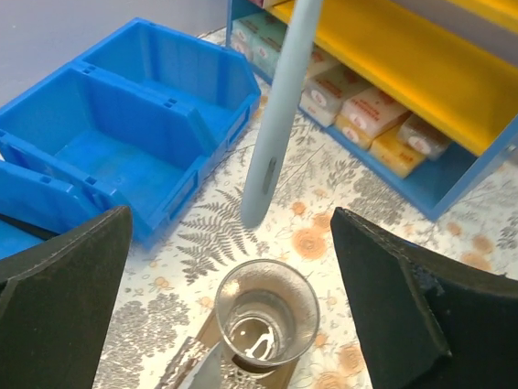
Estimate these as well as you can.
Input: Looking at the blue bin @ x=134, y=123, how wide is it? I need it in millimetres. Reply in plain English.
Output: To fit around the blue bin @ x=134, y=123, the fingers should spread 248 millimetres.
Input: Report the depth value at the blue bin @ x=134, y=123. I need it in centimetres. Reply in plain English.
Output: From the viewpoint of this photo, the blue bin @ x=134, y=123 is 51.2 centimetres away.
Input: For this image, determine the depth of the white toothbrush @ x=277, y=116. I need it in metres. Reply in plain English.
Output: Seen from the camera, the white toothbrush @ x=277, y=116 lies at a depth of 0.134 metres.
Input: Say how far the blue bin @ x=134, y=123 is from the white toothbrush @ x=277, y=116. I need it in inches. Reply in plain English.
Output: The blue bin @ x=134, y=123 and the white toothbrush @ x=277, y=116 sit about 16.3 inches from each other.
